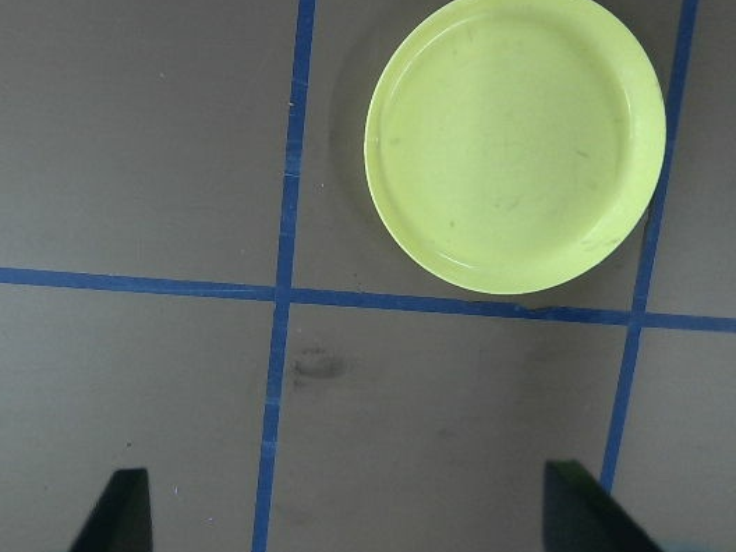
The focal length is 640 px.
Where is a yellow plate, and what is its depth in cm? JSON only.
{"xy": [513, 138], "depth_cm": 39.8}
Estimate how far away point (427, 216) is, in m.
0.40
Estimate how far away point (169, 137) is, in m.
0.39
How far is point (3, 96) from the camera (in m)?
0.38
